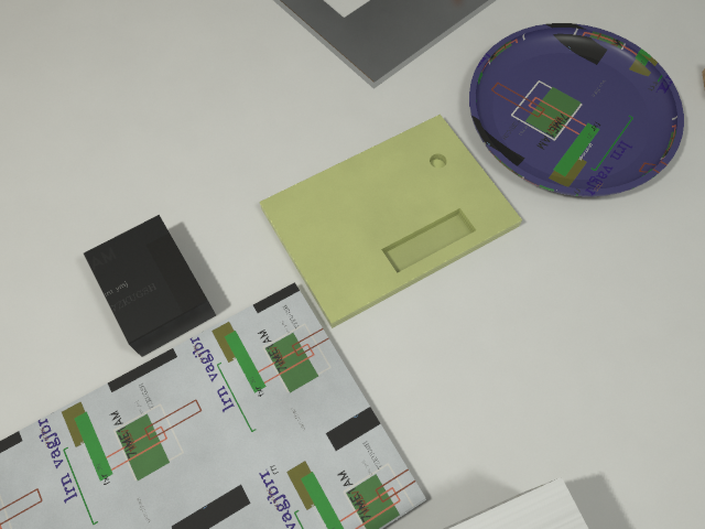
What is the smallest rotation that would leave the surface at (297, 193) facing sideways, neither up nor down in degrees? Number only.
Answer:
90
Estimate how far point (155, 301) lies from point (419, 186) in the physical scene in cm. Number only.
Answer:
20
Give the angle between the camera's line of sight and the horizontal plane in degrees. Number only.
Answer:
66
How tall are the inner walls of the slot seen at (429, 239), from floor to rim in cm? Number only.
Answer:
1
